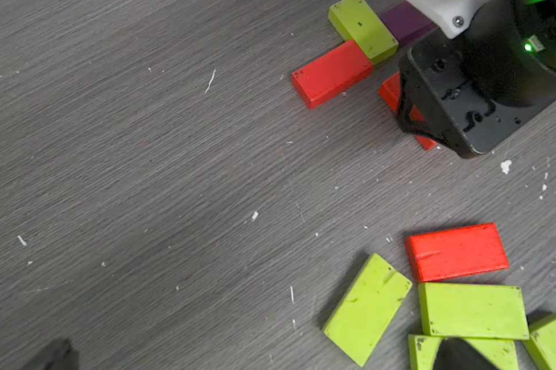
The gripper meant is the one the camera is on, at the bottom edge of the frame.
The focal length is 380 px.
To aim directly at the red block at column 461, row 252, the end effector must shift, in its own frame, down.
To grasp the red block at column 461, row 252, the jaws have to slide right.
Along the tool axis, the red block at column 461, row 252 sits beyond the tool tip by 13 centimeters.
